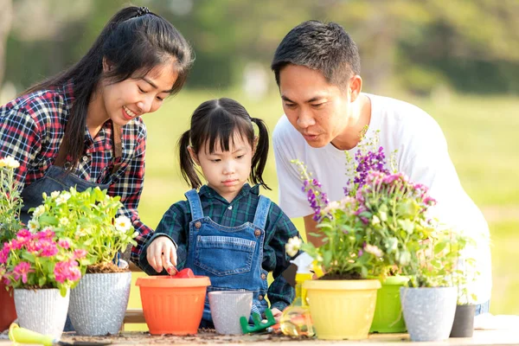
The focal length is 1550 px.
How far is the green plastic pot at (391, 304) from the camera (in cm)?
412.1
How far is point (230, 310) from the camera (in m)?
4.27
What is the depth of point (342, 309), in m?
3.89
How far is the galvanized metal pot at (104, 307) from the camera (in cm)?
417.2
